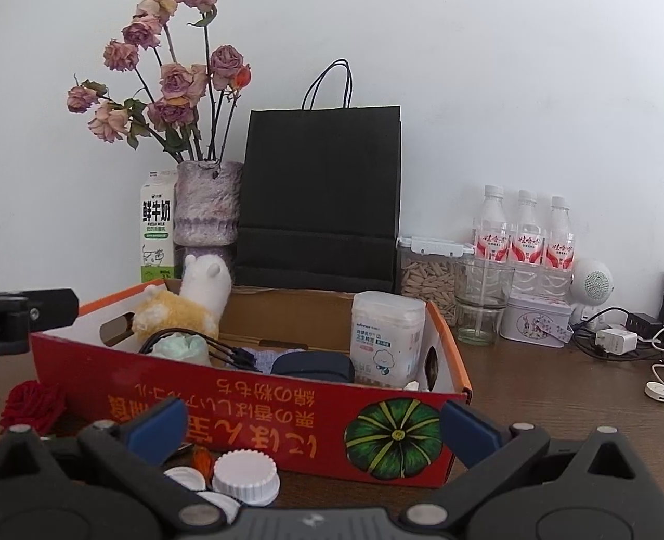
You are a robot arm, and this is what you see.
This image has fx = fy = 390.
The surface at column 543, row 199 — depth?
~59.0 cm.
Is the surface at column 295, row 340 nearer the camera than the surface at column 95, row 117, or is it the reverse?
The surface at column 295, row 340.
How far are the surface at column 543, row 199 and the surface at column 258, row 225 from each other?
~48.4 cm.
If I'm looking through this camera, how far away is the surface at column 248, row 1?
~66.2 cm.
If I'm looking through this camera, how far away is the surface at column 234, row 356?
~34.9 cm.
